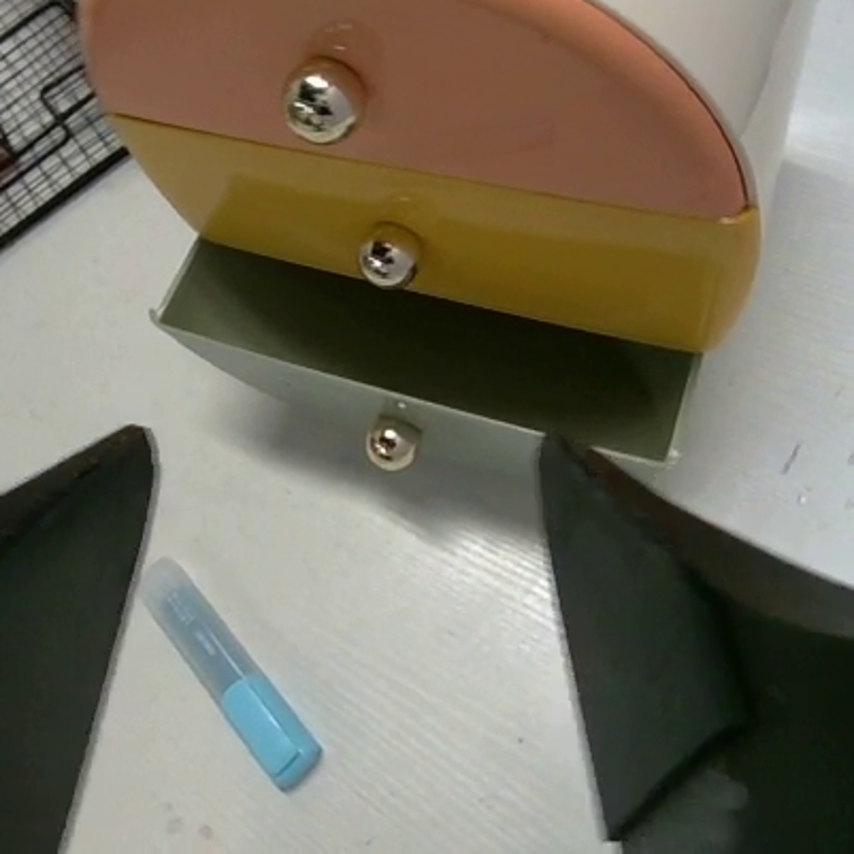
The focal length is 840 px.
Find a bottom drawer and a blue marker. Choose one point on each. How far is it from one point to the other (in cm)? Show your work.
Bottom drawer: at (416, 373), depth: about 31.7 cm
Blue marker: at (233, 678), depth: about 36.4 cm
Gap in the image plane: about 15.5 cm
Depth gap = 36.4 - 31.7 = 4.7 cm
Straight-line distance = sqrt(gap in the image plane^2 + depth gap^2) = sqrt(15.5^2 + 4.7^2) = 16.2 cm
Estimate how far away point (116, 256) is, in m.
0.503
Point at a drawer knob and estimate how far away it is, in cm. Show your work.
Location: (326, 96)
Edges: (293, 131), (352, 72)
Apparent span = sqrt((352 - 293)^2 + (131 - 72)^2) = 83 px
Actual span: about 2.2 cm
Depth = focal length * actual span / apparent span = 840 * 2.2 / 83 = 22.3 cm
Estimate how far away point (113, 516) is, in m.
0.127
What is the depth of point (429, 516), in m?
0.385
